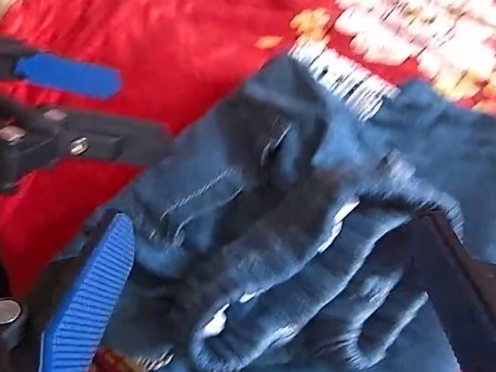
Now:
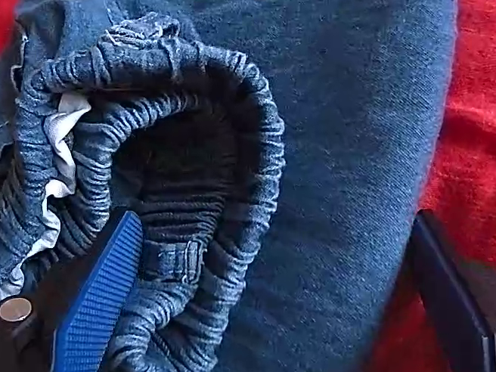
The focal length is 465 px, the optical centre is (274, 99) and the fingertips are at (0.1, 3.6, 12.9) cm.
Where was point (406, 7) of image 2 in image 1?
out of view
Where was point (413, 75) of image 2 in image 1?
out of view
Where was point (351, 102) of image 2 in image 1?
[477, 240]
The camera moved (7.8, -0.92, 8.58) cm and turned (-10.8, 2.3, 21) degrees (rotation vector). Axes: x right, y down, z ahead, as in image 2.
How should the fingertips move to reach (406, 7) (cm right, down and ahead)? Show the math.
Same point in image 1: out of view, so can't triangulate
Estimated depth ≈ 12.5 cm
Right of the camera ≈ 3.7 cm
Down from the camera ≈ -2.6 cm
From the fingertips = (right, down, depth) − fingertips = (3.7, -2.6, 12.5) − (0.1, 3.6, 12.9) = (3.6, -6.2, -0.4) cm
Between the fingers? no
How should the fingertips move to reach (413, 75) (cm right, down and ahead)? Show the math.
Same point in image 1: out of view, so can't triangulate
Estimated depth ≈ 11.6 cm
Right of the camera = (x − centre x) × depth / focal length = (413 − 274) × 11.6 / 465 = 3.5 cm
Down from the camera = (y − centre y) × depth / focal length = (75 − 99) × 11.6 / 465 = -0.6 cm
From the fingertips = (right, down, depth) − fingertips = (3.5, -0.6, 11.6) − (0.1, 3.6, 12.9) = (3.4, -4.2, -1.3) cm
Between the fingers? no
